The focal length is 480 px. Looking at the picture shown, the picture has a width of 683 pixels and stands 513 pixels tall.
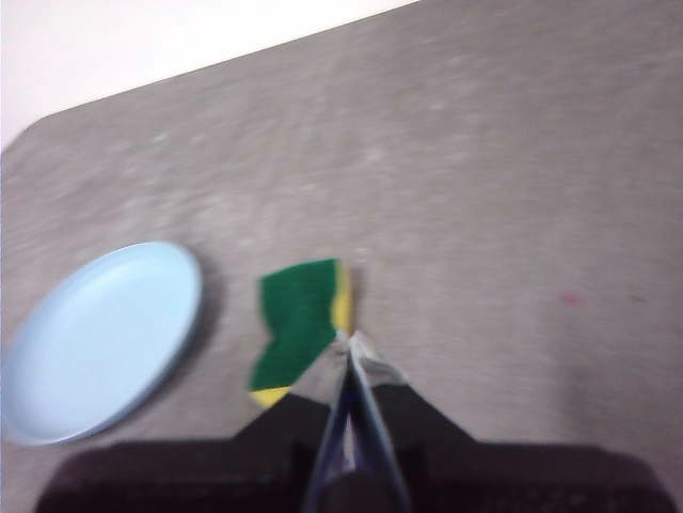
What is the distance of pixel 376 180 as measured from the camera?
17.95 inches

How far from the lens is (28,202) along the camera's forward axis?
70.8cm

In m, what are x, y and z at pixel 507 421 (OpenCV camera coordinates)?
(0.089, 0.094, 0.274)

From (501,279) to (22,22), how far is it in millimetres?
894

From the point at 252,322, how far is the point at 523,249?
0.218 metres

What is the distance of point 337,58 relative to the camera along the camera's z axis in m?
0.657

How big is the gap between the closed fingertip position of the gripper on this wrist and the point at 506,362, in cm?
19.2

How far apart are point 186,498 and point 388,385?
0.053 metres

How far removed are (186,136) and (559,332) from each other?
21.84 inches

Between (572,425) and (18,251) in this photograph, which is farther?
(18,251)

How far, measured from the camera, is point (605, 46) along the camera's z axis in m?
0.462

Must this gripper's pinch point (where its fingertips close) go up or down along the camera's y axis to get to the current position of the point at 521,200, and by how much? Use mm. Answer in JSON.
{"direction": "up", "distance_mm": 68}

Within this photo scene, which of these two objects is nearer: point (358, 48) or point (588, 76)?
point (588, 76)

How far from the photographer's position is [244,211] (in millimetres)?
500

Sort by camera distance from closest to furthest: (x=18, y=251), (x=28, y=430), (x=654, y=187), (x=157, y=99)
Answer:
1. (x=654, y=187)
2. (x=28, y=430)
3. (x=18, y=251)
4. (x=157, y=99)

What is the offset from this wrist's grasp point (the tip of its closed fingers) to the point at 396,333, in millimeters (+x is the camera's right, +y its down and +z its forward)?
(33, 29, 203)

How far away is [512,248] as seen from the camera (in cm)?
34.9

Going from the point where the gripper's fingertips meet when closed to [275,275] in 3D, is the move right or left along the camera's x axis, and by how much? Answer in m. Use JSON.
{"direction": "left", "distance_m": 0.056}

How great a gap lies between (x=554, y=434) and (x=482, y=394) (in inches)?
1.71

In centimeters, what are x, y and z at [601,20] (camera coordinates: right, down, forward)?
(25.7, -24.0, 49.3)

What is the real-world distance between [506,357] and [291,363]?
135 mm

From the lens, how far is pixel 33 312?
18.57 inches

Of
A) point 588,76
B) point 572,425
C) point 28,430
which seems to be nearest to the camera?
point 572,425

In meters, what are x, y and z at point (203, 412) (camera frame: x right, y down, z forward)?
(-0.107, 0.115, 0.353)

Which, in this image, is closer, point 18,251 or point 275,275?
point 275,275

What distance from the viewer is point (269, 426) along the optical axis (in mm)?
83

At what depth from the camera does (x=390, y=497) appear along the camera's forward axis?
74 millimetres
